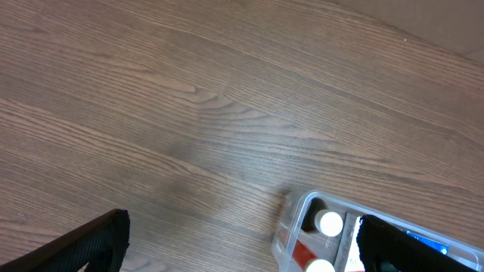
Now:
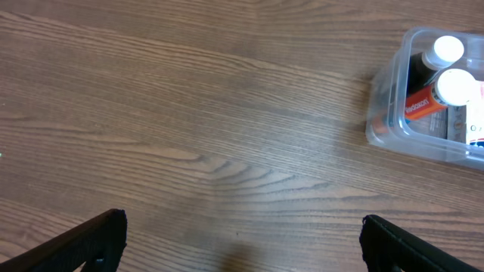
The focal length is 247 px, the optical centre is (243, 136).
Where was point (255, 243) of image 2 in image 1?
out of view
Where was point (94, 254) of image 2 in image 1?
on the gripper
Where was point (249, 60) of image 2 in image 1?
[183, 164]
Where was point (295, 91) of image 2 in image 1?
[221, 200]
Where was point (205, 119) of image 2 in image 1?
[133, 218]
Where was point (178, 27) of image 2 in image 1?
[117, 118]
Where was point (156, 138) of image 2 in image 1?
hidden
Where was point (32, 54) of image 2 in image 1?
out of view
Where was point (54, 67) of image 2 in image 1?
out of view
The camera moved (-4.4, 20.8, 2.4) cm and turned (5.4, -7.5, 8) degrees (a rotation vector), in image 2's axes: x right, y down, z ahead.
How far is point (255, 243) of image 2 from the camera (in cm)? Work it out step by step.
Same point in image 1: out of view, so can't triangulate
Estimated depth ≈ 32.3 cm
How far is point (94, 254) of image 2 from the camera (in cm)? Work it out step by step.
Same point in image 1: it moves with the camera, so can't triangulate
Estimated depth ≈ 7.7 cm
